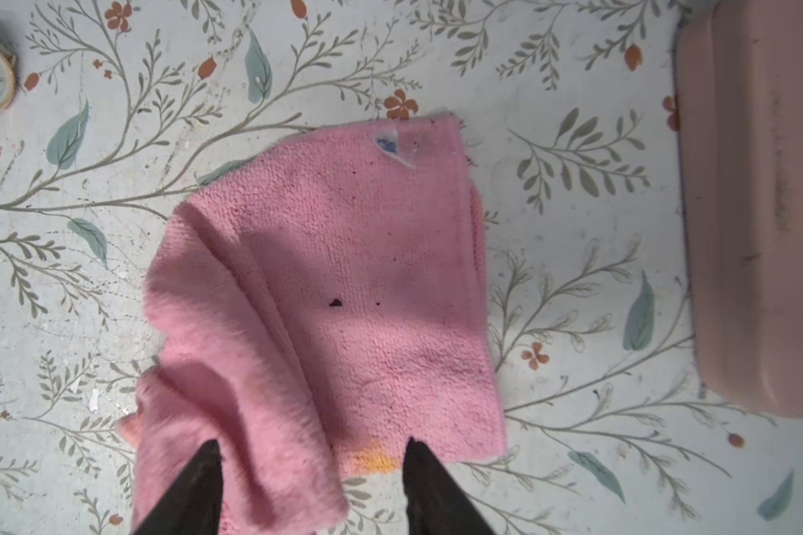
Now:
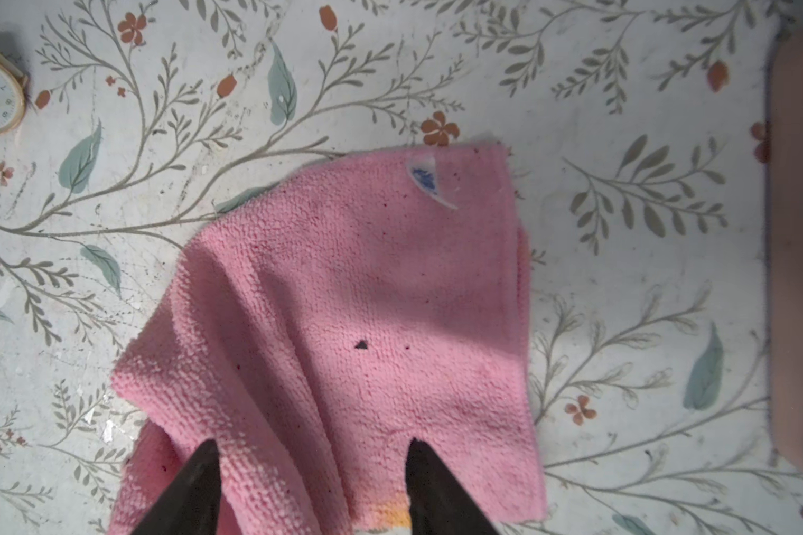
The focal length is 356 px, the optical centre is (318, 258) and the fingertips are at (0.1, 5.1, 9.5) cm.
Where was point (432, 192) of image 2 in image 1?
[395, 158]
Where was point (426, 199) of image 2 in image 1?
[390, 165]
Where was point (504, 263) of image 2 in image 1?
[460, 219]
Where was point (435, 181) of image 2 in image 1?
[397, 149]
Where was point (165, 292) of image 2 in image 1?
[153, 260]
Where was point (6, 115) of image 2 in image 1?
out of view
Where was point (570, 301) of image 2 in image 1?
[521, 256]
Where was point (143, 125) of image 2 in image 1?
[129, 105]
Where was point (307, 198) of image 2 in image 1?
[283, 166]
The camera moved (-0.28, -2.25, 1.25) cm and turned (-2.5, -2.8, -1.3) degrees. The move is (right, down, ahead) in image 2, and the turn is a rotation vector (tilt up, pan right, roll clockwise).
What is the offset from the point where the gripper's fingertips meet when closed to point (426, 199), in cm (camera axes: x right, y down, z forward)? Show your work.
Same point in image 1: (390, 165)
Lens distortion: small
Without the rotation = (390, 165) rotated by (2.5, 2.8, 1.3) degrees = (412, 149)
Shift in y = 149 - 199 = -50 px
Pixels from centre = 149 - 258 = -109 px
Depth = (focal length * move down - pixels from centre * move ahead) / shift = (356 * (-2.25) - (-109) * 1.25) / (-50) = (-801 - (-136.25)) / (-50) = -664.75 / (-50) = 13.3 cm
Right of the camera = (x - centre x) * depth / focal length = (426 - 318) * 13.3 / 356 = 4.0 cm
Down from the camera = (y - centre y) * depth / focal length = (199 - 258) * 13.3 / 356 = -2.2 cm
From the fingertips = (right, down, depth) - fingertips = (4.0, -2.2, 13.3) - (0.1, 5.1, 9.5) = (3.9, -7.3, 3.8) cm
If I closed now, would that point be between the fingertips? no
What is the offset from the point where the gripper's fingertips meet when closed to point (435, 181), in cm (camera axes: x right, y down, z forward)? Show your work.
Same point in image 1: (397, 149)
Lens distortion: small, but non-square pixels can throw off triangulation
Estimated depth: about 14.3 cm
Right of the camera: about 4.7 cm
Down from the camera: about -2.9 cm
From the fingertips = (right, down, depth) - fingertips = (4.7, -2.9, 14.3) - (0.1, 5.1, 9.5) = (4.6, -8.0, 4.8) cm
If I closed now, would that point be between the fingertips? no
